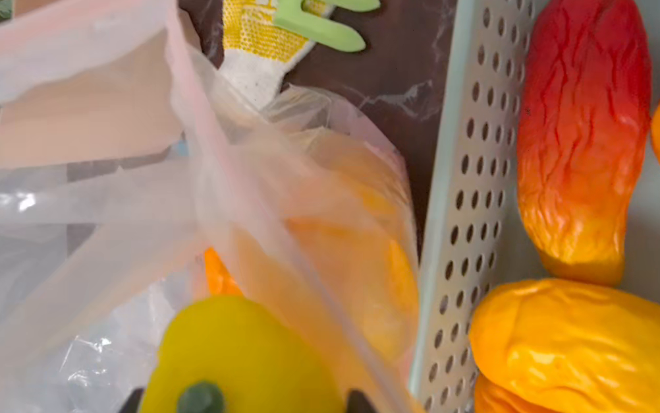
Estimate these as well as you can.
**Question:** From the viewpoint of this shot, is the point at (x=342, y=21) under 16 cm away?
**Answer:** no

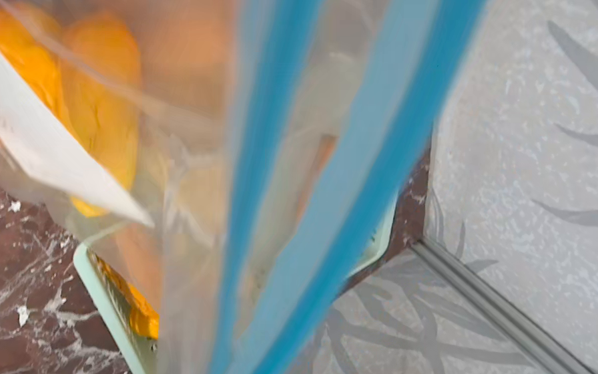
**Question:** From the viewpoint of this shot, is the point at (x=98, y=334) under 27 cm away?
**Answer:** no

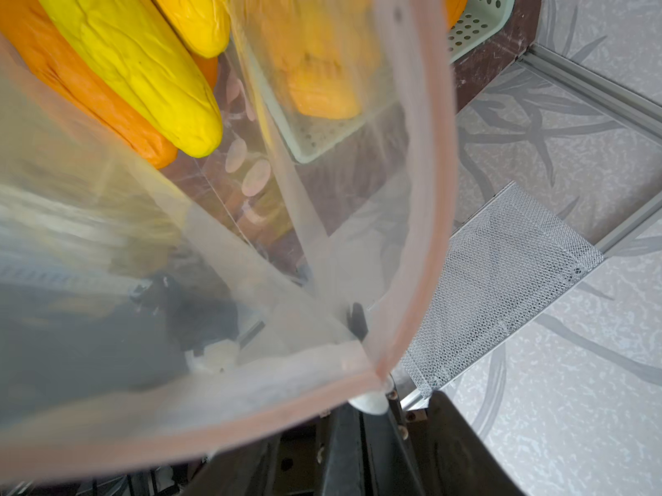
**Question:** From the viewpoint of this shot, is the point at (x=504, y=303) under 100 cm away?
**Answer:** yes

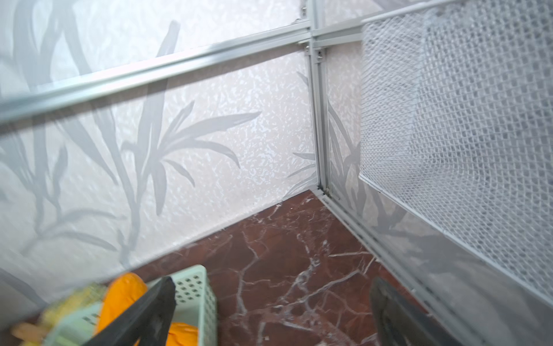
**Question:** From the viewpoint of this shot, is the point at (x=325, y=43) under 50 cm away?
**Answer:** yes

